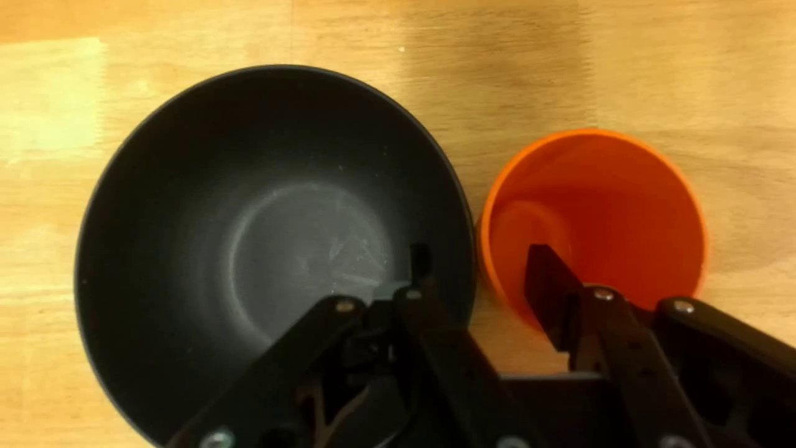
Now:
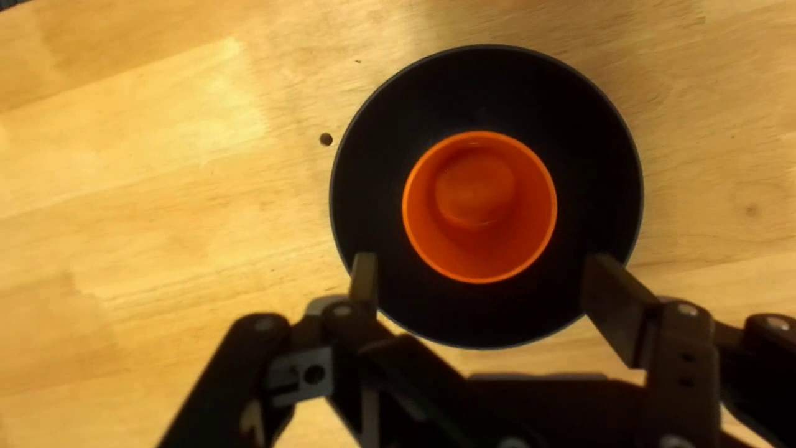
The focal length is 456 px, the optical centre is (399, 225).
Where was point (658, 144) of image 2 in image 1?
hidden
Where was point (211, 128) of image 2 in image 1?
[38, 125]
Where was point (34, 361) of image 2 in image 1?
out of view
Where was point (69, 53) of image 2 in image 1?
out of view
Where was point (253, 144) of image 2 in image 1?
[76, 152]
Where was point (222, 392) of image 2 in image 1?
on the gripper
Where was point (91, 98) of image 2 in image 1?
out of view
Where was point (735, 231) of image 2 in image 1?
hidden
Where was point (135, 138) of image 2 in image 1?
out of view
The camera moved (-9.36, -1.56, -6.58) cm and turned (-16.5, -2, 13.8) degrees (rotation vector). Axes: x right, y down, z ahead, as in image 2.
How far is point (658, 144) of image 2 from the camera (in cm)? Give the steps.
Match in image 1: hidden, so can't triangulate
Estimated depth ≈ 29.2 cm
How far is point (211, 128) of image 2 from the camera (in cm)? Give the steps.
Match in image 1: (38, 125)
Lens distortion: small
Without the rotation = (38, 125) rotated by (16.5, 2, -13.8) degrees = (5, 78)
Shift in x = 5 - 211 = -206 px
Pixels from centre = 5 - 399 = -394 px
Depth = (focal length × move right - pixels from centre × move ahead) / shift = (456 × (-9.36) - (-394) × (-6.58)) / (-206) = (-4268.16 - 2592.52) / (-206) = -6860.68 / (-206) = 33.3 cm
